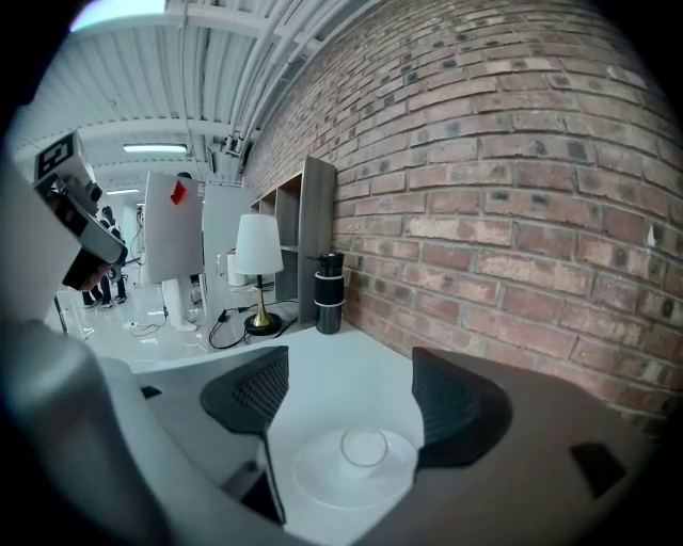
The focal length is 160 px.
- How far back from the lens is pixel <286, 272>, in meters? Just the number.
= 0.760
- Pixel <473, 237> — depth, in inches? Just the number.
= 10.6
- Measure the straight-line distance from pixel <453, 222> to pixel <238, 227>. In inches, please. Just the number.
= 66.3
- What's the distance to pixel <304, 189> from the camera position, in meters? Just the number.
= 0.496
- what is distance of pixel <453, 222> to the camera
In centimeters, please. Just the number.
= 29.6
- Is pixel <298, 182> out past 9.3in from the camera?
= yes
